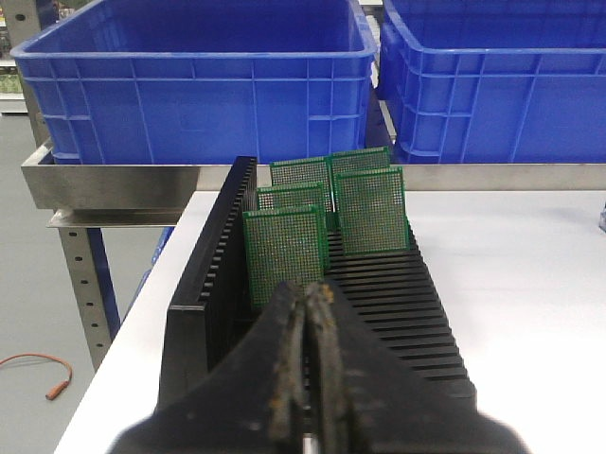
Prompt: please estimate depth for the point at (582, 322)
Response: 38 centimeters

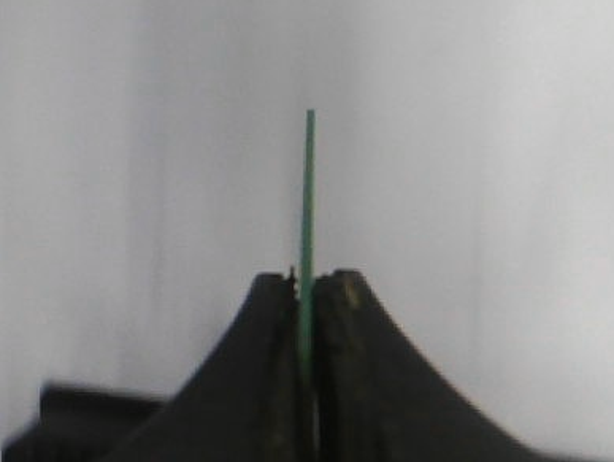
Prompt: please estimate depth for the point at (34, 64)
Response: 31 centimeters

